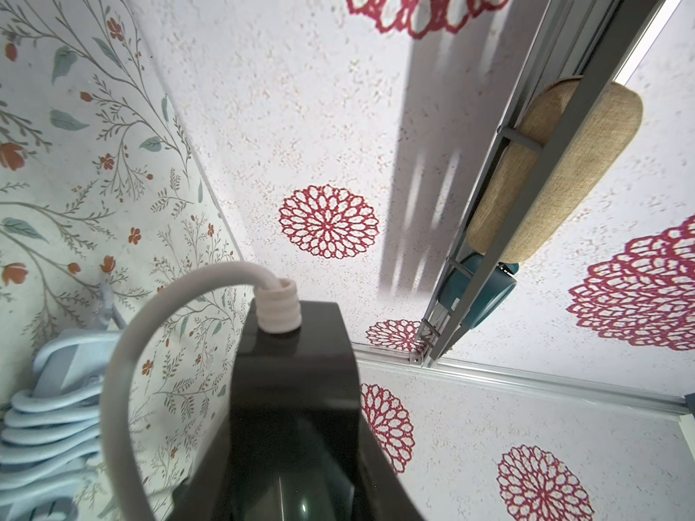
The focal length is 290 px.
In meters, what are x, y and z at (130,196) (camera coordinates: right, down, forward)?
(-0.206, -0.057, 0.247)

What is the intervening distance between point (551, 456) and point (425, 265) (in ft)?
1.788

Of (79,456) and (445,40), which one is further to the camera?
(445,40)

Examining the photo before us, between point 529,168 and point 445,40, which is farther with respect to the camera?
point 445,40

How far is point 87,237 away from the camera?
0.682 feet

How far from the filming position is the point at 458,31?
278mm

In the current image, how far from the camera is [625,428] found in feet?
2.551

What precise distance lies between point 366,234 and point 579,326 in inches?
17.13

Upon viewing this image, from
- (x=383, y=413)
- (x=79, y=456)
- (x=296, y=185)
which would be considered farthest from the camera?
(x=383, y=413)

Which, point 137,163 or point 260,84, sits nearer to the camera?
point 137,163

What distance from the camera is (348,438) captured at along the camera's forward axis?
73 mm

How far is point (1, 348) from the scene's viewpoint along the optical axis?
154 mm

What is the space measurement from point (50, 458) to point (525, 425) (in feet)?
2.936

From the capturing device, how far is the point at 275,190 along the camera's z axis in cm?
44.2

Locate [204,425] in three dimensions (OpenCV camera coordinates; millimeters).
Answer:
(-214, 230, 406)

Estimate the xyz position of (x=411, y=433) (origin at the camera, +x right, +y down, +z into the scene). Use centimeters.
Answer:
(14.7, 39.9, 75.6)

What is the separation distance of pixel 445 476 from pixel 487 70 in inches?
29.69

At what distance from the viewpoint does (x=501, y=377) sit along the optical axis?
0.812 m

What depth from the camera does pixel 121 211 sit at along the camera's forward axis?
238 mm

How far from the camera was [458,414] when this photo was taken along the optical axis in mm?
782

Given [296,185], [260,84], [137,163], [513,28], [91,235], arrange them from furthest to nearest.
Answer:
[296,185]
[260,84]
[513,28]
[137,163]
[91,235]

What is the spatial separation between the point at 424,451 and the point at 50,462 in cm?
75.0

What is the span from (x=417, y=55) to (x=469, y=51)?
45 mm
